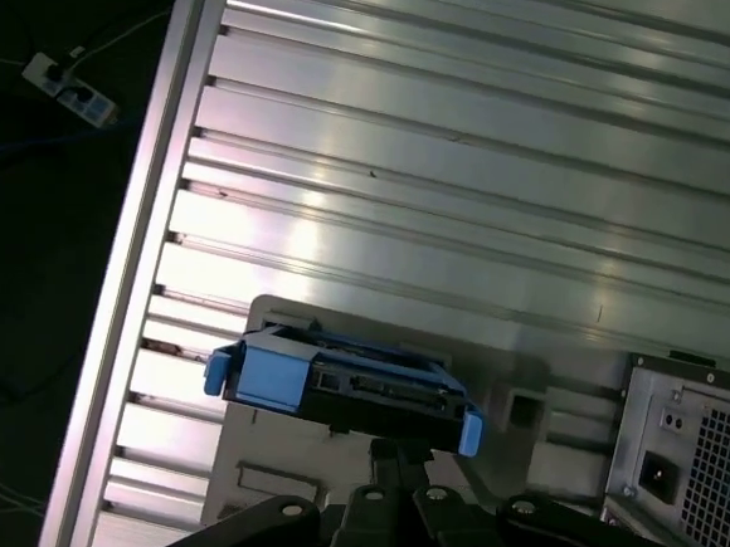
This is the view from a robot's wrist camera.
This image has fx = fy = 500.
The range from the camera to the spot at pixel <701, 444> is 29.3 centimeters.
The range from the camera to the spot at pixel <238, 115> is 36.8 centimeters.
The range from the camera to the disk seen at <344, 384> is 20.7 centimeters.
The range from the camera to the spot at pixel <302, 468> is 34.8 centimeters.
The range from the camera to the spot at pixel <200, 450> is 35.8 centimeters.
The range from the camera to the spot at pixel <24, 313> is 117.3 centimeters.
